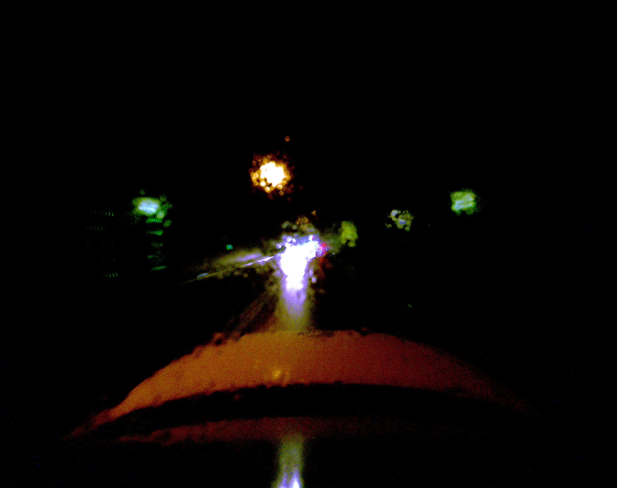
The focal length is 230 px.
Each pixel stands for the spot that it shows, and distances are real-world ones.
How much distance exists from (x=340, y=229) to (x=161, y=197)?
2558 cm

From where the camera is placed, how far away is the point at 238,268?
15140mm

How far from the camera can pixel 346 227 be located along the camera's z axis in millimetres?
33199

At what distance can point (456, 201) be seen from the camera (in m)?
8.96

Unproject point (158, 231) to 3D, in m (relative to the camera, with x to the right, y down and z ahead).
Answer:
(-6.22, -0.46, 9.32)

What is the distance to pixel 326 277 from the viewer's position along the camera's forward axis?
1306 inches

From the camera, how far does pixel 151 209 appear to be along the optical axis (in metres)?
8.93

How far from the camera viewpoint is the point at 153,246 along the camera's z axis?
376 inches

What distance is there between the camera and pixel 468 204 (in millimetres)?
8811

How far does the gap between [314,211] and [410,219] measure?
20840 mm

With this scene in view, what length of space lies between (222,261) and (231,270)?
2.76 meters

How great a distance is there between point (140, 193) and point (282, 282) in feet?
20.7

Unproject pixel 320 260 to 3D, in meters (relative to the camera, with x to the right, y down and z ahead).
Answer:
(1.02, 2.44, 31.85)

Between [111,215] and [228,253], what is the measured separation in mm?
9910

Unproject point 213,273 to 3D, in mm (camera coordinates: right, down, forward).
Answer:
(-5181, 1568, 12019)

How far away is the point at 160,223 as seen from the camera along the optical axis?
31.8ft

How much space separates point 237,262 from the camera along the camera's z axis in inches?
740
